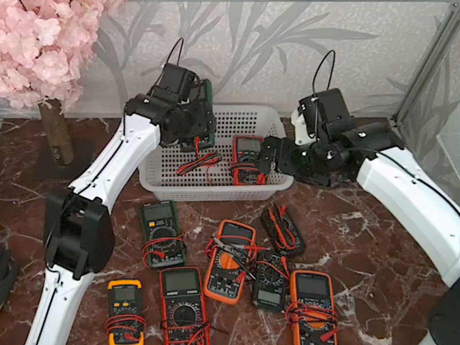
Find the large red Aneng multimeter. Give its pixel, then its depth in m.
(187, 335), 0.810 m
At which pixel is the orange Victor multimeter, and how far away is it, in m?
(233, 244), 0.916 m
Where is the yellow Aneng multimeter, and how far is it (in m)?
(124, 319), 0.827 m
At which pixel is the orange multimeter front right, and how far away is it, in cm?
(312, 313), 83.6 cm
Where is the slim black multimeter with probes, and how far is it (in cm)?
(284, 233), 95.0 cm
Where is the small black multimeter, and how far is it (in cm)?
(271, 271), 88.8 cm
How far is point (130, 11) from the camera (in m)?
1.02
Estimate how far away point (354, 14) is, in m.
1.04
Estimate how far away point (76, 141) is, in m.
1.08
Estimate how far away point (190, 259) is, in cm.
95.2
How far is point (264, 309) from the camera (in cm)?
87.2
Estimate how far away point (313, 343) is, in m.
0.80
